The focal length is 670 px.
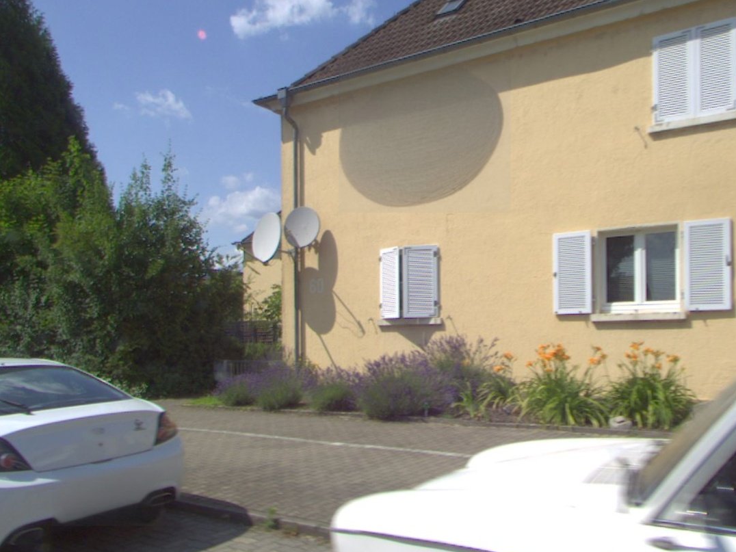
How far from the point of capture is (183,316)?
15735 mm

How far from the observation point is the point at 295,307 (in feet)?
49.0

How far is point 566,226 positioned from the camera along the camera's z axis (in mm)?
11216

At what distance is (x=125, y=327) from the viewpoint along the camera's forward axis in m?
15.1

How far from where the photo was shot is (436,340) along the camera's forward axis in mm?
12511

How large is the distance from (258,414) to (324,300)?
371 cm

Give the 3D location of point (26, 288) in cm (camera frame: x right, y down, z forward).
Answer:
(-851, 36, 1773)

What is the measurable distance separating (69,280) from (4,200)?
4676 mm

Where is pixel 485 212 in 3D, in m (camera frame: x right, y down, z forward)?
(2.16, -1.11, 12.18)

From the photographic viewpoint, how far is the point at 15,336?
17486 mm

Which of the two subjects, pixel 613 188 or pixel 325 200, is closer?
pixel 613 188

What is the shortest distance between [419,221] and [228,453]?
6.66 meters

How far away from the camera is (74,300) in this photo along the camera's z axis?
15.4m

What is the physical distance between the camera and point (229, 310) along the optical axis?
16926 millimetres

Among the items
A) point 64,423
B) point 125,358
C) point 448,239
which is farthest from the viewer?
point 125,358

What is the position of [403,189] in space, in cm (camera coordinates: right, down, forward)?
(73, -161, 1335)

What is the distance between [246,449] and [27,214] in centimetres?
1331

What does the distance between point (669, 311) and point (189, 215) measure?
35.4ft

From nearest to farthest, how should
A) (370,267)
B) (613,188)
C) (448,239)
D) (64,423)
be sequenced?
(64,423)
(613,188)
(448,239)
(370,267)

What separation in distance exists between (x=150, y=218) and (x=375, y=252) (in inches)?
224

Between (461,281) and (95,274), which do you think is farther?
(95,274)

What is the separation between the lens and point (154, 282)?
1519 cm
